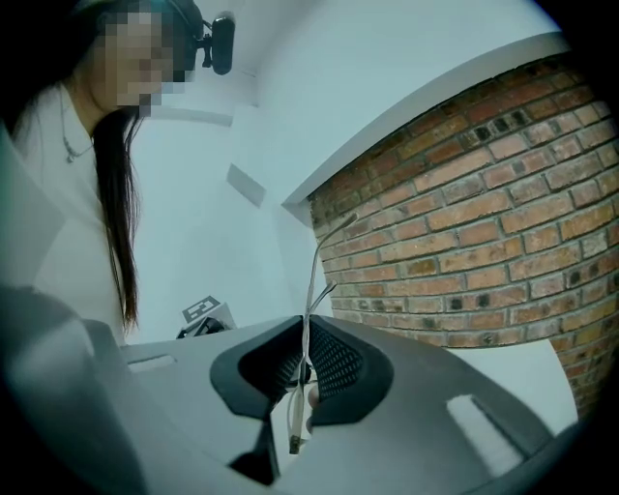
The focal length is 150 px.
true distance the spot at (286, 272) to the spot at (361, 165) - 21.2 inches.
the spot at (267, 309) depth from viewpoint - 22.6 inches.
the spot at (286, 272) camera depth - 25.3 inches.
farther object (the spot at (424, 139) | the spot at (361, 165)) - The spot at (361, 165).
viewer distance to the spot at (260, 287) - 23.0 inches.
